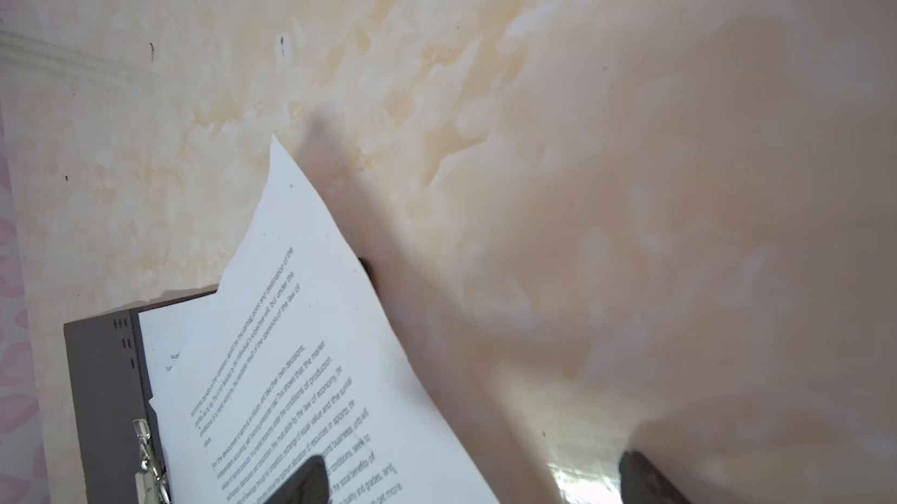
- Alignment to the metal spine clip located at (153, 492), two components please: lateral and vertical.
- Left: 0.209m, down: 0.143m
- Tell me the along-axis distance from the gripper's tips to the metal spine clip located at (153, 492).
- 0.091m
